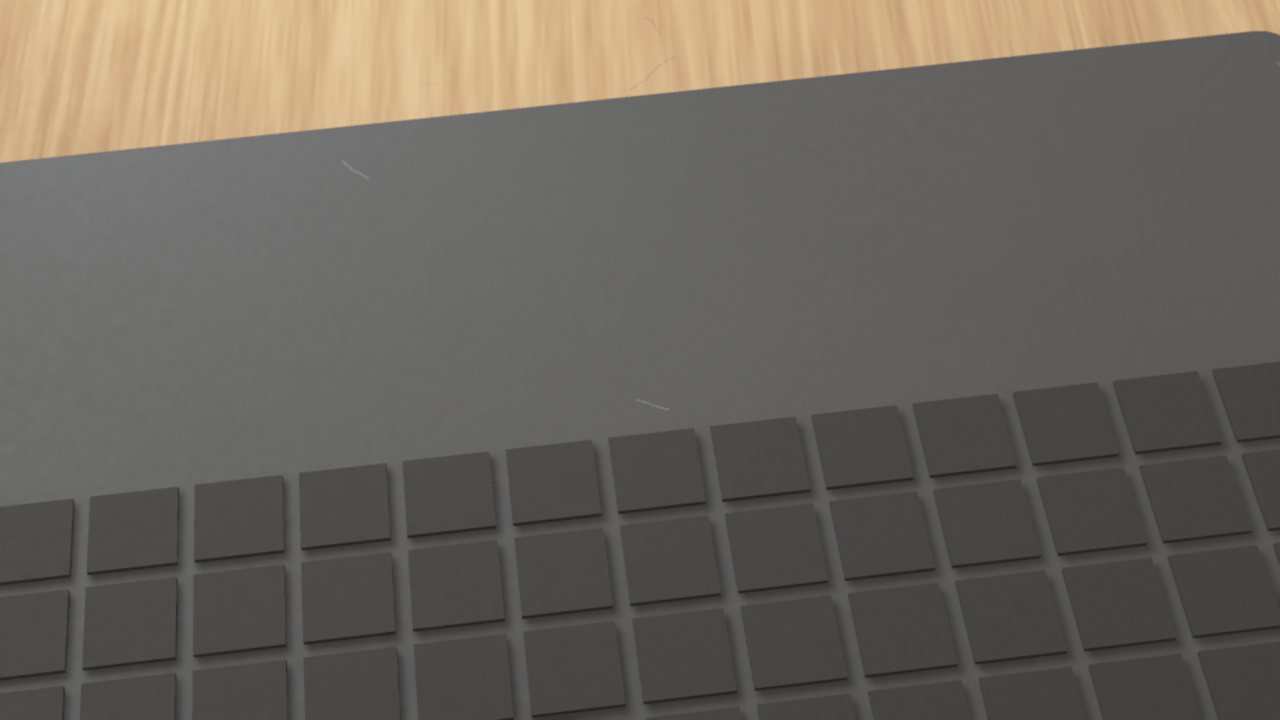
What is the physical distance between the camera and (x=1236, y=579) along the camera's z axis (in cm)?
35.4

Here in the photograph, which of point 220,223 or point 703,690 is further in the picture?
point 220,223

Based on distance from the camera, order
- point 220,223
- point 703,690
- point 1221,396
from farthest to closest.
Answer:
point 220,223
point 1221,396
point 703,690

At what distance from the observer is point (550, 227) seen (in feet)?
1.33

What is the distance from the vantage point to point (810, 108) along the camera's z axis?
0.42 m

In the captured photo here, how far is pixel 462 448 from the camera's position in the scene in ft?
1.23

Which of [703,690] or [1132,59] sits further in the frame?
[1132,59]

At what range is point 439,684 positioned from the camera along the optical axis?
346 millimetres

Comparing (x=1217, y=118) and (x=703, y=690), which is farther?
(x=1217, y=118)

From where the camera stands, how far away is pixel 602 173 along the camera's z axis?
414 millimetres

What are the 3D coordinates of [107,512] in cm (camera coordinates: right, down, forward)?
(-9.6, 2.8, 36.8)

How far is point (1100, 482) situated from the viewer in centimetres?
36.7

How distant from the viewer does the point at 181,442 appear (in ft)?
1.24

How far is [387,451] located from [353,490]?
0.01 m

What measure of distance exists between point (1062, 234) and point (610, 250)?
0.293 feet

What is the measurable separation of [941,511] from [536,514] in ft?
0.24

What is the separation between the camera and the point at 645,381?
1.258 ft

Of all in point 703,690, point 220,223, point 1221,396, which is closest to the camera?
point 703,690

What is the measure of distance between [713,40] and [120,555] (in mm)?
176

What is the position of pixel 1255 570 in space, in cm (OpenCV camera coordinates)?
(10.8, 3.7, 35.5)

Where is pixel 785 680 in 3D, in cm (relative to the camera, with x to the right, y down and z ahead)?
(2.5, 5.4, 34.5)

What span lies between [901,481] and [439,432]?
0.281 feet

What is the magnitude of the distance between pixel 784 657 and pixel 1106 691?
0.178 ft
